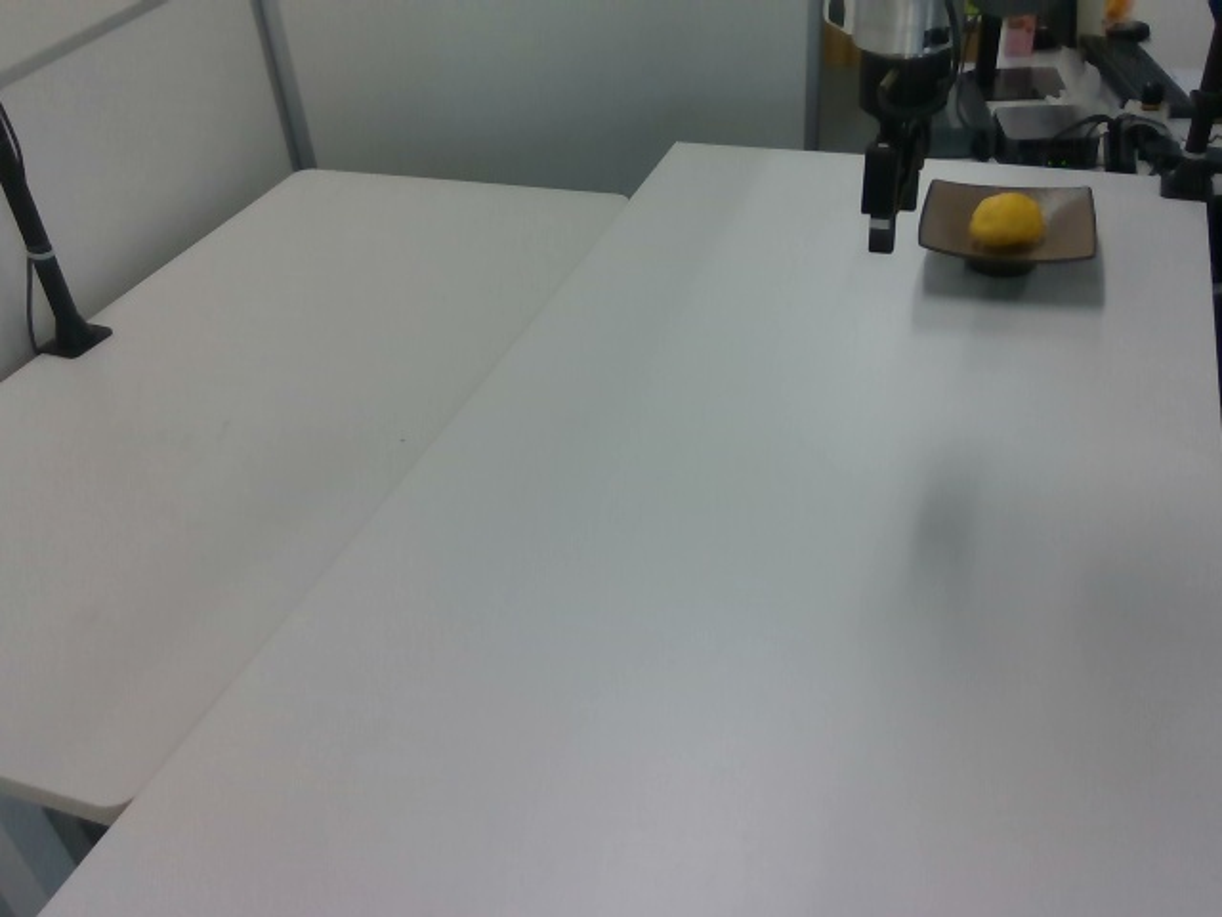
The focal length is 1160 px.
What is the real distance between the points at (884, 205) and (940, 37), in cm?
13.8
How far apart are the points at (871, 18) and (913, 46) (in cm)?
4.1
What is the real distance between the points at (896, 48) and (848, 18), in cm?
6.3
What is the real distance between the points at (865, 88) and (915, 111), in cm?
4.6
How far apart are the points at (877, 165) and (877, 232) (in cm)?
6.7
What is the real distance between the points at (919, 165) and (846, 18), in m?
0.157
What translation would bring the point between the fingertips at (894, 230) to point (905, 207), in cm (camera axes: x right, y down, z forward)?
1.8, -2.7, 2.9
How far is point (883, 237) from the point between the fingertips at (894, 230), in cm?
5.9
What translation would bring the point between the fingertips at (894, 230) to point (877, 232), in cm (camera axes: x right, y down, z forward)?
-2.8, 1.2, -5.3
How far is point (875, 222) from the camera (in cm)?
101.0
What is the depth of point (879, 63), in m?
0.963
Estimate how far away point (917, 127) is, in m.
1.019
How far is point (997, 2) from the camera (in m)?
0.816
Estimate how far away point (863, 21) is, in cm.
94.1
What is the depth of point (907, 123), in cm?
97.1
